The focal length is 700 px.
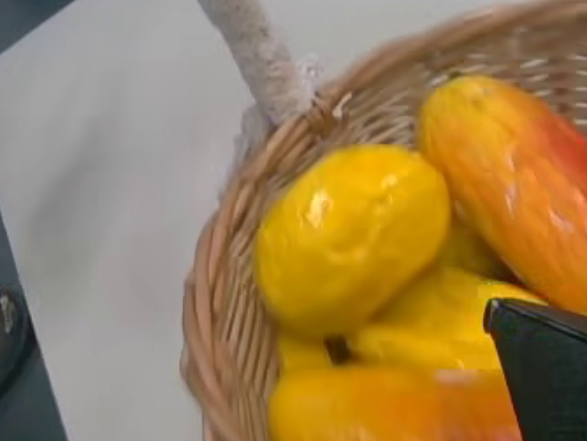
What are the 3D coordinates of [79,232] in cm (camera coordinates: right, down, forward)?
(-13.6, 0.7, 42.8)

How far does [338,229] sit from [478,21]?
0.321ft

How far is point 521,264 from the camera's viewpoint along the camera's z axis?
0.218 meters

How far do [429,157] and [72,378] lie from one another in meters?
0.216

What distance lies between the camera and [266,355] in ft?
0.737

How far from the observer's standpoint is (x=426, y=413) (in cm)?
18.0

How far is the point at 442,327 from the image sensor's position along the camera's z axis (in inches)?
8.67

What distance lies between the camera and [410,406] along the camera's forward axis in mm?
183

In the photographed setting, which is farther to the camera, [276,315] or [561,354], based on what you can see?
[276,315]

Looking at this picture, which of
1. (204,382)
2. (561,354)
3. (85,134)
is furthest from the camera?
(85,134)

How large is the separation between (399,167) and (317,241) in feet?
0.116

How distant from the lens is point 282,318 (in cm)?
22.7

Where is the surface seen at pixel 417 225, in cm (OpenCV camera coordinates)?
(3.7, 0.2, 22.1)

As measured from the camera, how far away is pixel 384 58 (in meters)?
0.257

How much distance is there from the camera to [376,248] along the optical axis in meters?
0.216

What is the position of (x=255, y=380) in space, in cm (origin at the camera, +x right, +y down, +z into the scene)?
(-1.2, 5.0, 21.4)

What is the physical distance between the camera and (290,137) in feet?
0.813

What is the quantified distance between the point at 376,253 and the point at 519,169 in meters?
0.048

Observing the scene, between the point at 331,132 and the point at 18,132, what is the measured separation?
376 mm

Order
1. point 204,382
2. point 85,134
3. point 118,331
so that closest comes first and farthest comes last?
point 204,382 < point 118,331 < point 85,134

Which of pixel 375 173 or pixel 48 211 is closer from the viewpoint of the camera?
pixel 375 173

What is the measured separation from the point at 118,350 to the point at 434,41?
0.691ft

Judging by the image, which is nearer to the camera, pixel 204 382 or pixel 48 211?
pixel 204 382
